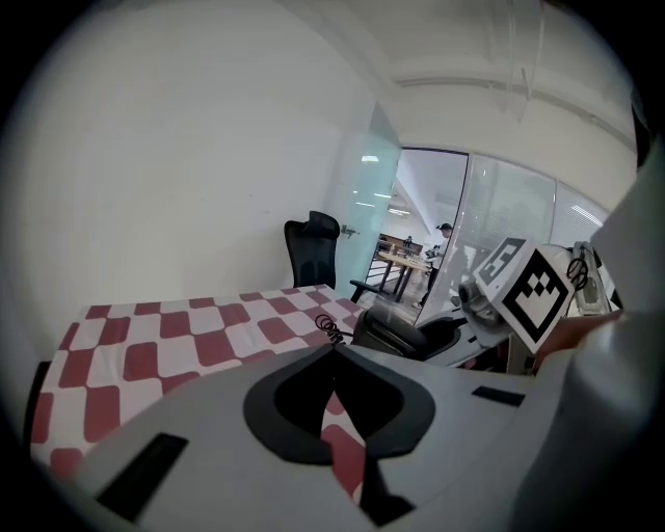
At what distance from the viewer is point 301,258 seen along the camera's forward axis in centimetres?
106.1

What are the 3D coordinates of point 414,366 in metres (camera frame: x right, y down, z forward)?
(0.041, 0.050, 0.066)

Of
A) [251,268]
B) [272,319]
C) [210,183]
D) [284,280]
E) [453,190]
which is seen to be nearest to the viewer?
[272,319]

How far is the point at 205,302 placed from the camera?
0.333 metres

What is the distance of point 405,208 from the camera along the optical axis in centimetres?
309.4

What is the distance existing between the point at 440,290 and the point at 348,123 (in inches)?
78.36

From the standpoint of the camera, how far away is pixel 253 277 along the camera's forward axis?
3.291 ft

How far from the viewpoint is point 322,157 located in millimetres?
1058

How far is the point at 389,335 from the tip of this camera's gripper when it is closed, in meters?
0.060

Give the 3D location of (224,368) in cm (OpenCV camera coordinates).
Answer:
(-17.6, 16.7, 20.3)

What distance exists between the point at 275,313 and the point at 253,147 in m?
0.895

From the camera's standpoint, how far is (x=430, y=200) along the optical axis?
7.991 ft

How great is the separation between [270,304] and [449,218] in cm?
308.9

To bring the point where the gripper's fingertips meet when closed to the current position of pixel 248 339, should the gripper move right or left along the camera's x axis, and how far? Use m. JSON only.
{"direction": "left", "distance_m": 0.177}

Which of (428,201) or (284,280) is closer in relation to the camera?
(284,280)

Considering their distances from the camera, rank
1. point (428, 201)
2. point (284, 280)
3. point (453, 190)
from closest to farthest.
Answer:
point (284, 280), point (453, 190), point (428, 201)

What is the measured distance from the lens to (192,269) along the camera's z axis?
2.269 ft

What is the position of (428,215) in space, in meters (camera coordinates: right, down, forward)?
(1.771, -0.950, 2.547)

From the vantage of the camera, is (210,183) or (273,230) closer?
(210,183)

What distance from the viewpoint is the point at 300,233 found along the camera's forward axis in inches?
41.02

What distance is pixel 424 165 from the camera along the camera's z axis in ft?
6.658

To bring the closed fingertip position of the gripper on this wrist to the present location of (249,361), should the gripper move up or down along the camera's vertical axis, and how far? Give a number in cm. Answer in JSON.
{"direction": "down", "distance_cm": 11.2}

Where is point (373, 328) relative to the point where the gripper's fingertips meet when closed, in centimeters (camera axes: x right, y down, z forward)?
(3.3, 0.8, 3.8)

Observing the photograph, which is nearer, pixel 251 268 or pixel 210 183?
pixel 210 183

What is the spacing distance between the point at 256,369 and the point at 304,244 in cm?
104.5

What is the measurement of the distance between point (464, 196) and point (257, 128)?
6.689 ft

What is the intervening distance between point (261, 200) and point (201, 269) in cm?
53.5
